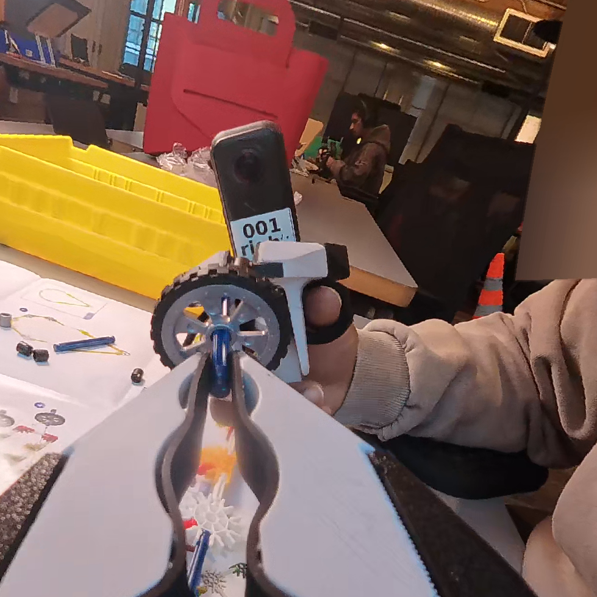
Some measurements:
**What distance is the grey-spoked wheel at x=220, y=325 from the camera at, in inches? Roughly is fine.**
6 in

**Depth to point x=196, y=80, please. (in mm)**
1059 mm

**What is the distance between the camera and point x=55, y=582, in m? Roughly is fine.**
0.06 m

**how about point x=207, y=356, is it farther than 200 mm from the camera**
no

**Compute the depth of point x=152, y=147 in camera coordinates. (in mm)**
1100 mm

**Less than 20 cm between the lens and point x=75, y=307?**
no

